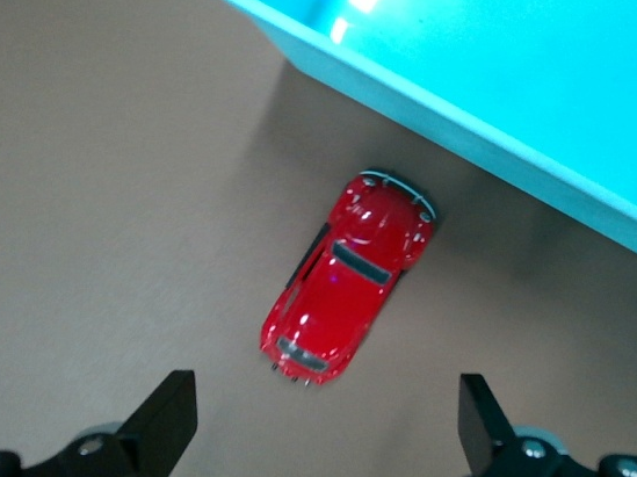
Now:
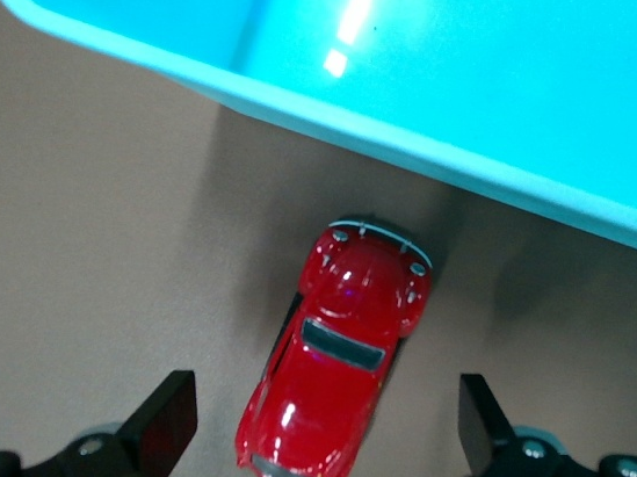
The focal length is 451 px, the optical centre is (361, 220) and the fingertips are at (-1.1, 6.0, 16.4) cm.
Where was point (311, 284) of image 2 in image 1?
[341, 216]
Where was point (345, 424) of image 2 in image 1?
[354, 323]
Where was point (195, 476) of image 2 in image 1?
[224, 354]
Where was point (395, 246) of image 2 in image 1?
[409, 197]
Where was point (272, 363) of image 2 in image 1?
[303, 271]
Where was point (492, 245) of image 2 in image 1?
[485, 210]
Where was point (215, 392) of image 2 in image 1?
[247, 294]
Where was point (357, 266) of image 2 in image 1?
[380, 207]
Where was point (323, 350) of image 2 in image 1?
[346, 264]
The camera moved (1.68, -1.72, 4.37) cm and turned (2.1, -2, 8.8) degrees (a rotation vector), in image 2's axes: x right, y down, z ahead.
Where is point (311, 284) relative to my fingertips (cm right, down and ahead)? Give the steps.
Match in image 1: (341, 216)
Lens distortion: small
Without the rotation = (341, 216) rotated by (-2.1, 2, -8.8) degrees = (358, 234)
Disparity in y = 234 - 284 = -50 px
Pixels from centre = 234 - 220 = 14 px
Depth = (focal length × move down - pixels from centre × move ahead) / disparity = (451 × (-1.72) - 14 × 4.37) / (-50) = (-775.72 - 61.18) / (-50) = -836.9 / (-50) = 16.7 cm
Right of the camera = (x - centre x) × depth / focal length = (311 - 361) × 16.7 / 451 = -1.9 cm
Down from the camera = (y - centre y) × depth / focal length = (284 - 220) × 16.7 / 451 = 2.4 cm
From the fingertips = (right, down, depth) - fingertips = (-1.9, 2.4, 16.7) - (-1.1, 6.0, 16.4) = (-0.8, -3.6, 0.3) cm
Between the fingers? no
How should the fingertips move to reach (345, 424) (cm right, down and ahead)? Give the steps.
Match in image 1: (354, 323)
Lens distortion: small
Without the rotation = (354, 323) rotated by (-2.1, 2, -8.8) degrees = (387, 339)
Disparity in y = 339 - 424 = -85 px
Pixels from centre = 339 - 220 = 119 px
Depth = (focal length × move down - pixels from centre × move ahead) / disparity = (451 × (-1.72) - 119 × 4.37) / (-85) = (-775.72 - 520.03) / (-85) = -1295.75 / (-85) = 15.2 cm
Right of the camera = (x - centre x) × depth / focal length = (345 - 361) × 15.2 / 451 = -0.5 cm
Down from the camera = (y - centre y) × depth / focal length = (424 - 220) × 15.2 / 451 = 6.9 cm
From the fingertips = (right, down, depth) - fingertips = (-0.5, 6.9, 15.2) - (-1.1, 6.0, 16.4) = (0.6, 0.9, -1.2) cm
Between the fingers? yes
